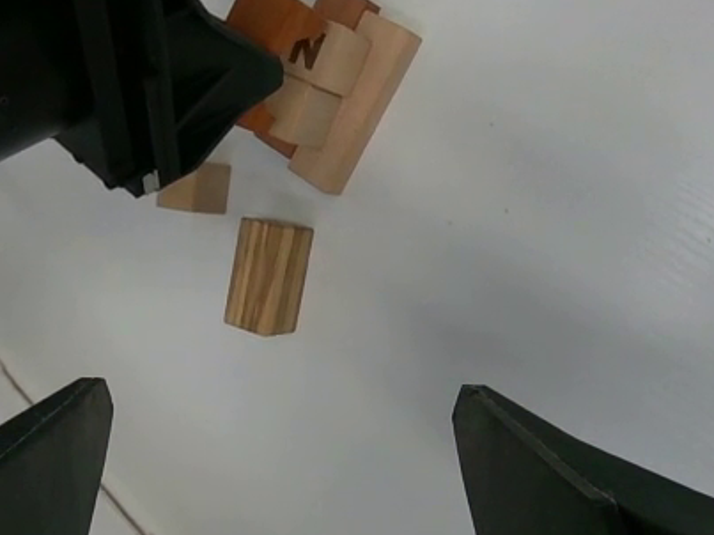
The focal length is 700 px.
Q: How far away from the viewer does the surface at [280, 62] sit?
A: 29.6 centimetres.
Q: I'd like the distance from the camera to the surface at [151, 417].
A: 44.4 centimetres.
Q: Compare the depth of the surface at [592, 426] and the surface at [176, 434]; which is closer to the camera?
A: The surface at [592, 426].
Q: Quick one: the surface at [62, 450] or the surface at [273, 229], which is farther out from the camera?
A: The surface at [273, 229].
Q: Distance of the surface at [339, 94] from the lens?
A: 35.0 centimetres.
